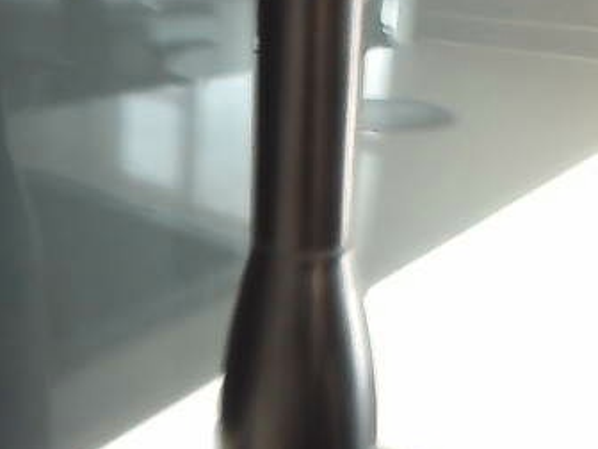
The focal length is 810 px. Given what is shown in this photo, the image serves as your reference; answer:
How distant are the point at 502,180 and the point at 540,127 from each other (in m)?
0.04

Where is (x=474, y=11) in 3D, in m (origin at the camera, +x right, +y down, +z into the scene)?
(0.076, -0.093, 0.348)

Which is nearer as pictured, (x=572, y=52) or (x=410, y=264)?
(x=410, y=264)

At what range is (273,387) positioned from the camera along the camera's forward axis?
7.46 inches

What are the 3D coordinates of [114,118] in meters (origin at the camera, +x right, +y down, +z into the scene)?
(-0.050, -0.029, 0.217)

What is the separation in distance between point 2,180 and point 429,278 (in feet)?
0.71

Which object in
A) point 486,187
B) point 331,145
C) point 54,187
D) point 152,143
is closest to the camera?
point 331,145

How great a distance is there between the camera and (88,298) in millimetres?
226

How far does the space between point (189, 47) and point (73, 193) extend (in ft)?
0.18

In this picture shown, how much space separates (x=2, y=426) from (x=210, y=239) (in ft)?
0.27

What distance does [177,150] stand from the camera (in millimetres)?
238

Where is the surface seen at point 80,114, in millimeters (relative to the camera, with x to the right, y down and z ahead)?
(-57, -29, 208)

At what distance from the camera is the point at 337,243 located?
18.1cm

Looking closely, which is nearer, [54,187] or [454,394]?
[54,187]

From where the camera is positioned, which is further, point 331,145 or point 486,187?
point 486,187

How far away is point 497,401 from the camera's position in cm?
37.3

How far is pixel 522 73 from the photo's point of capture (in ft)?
1.31

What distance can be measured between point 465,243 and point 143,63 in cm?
22.2

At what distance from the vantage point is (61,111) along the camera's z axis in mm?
203

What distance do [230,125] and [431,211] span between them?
0.461 ft

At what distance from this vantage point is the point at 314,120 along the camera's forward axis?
171 mm

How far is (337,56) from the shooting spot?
0.551 ft

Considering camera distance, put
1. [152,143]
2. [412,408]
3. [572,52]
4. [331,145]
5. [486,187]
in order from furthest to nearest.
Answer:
[572,52] > [486,187] > [412,408] > [152,143] > [331,145]
